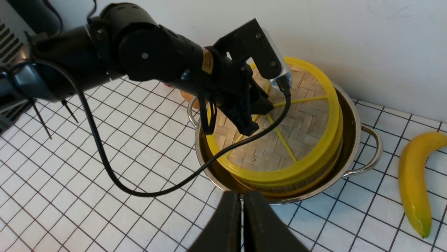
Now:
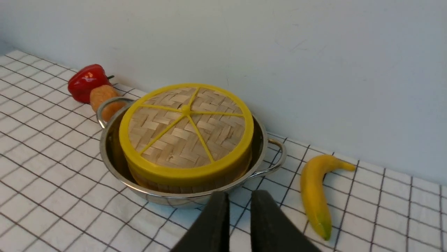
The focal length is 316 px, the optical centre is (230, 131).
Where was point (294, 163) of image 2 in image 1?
[392, 141]
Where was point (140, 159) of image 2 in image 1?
[227, 161]
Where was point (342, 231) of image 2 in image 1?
[443, 223]
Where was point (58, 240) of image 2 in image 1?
[174, 232]
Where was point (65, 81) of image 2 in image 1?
hidden
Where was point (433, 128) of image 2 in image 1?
out of view
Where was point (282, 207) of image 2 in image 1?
[376, 196]
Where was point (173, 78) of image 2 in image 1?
hidden
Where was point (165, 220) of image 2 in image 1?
hidden
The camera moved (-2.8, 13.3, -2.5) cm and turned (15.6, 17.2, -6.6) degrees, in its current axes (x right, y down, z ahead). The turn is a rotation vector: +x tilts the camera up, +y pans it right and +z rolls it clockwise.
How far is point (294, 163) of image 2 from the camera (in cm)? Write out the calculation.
Same point in image 1: (392, 141)
Lens distortion: small
Corrected for the turn = (392, 141) rotated by (-15.6, -17.2, 6.6) degrees = (283, 238)
Shift in y = 238 − 163 = 75 px
Pixels from centre = 238 − 131 = 107 px
Depth = (focal length × move down − pixels from centre × move ahead) ÷ shift = (316 × 13.3 − 107 × (-2.5)) ÷ 75 = (4202.8 − (-267.5)) ÷ 75 = 4470.3 ÷ 75 = 59.6 cm
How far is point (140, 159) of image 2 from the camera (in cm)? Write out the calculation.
Same point in image 1: (227, 161)
Lens distortion: small
Corrected for the turn = (227, 161) rotated by (-15.6, -17.2, 6.6) degrees = (115, 251)
Shift in y = 251 − 159 = 92 px
Pixels from centre = 251 − 131 = 120 px
Depth = (focal length × move down − pixels from centre × move ahead) ÷ shift = (316 × 13.3 − 120 × (-2.5)) ÷ 92 = (4202.8 − (-300)) ÷ 92 = 4502.8 ÷ 92 = 48.9 cm
